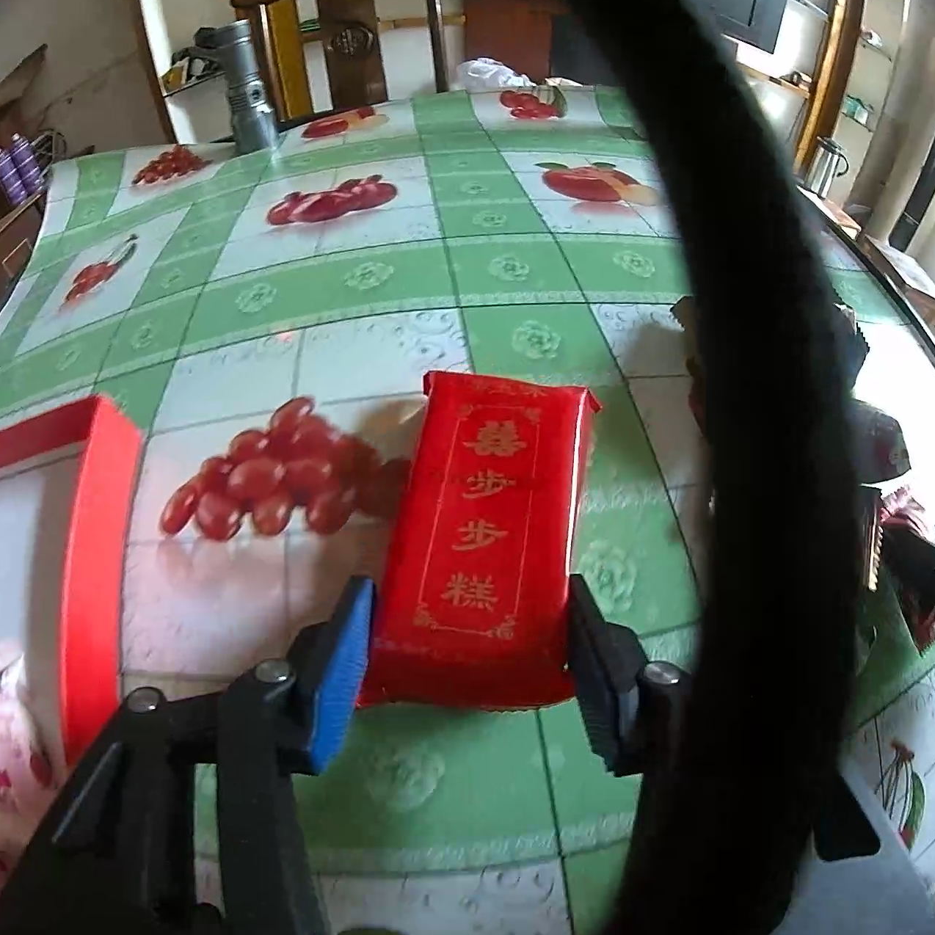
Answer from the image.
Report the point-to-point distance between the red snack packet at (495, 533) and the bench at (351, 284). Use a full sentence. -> Measured in 3D, the distance from the red snack packet to the bench is 148 millimetres.
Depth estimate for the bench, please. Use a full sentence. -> Judging by eye, the bench is 198 millimetres from the camera.
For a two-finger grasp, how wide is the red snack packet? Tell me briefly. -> The red snack packet measures 46 millimetres across.
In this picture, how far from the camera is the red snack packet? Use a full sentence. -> The scene depth at the red snack packet is 115 millimetres.
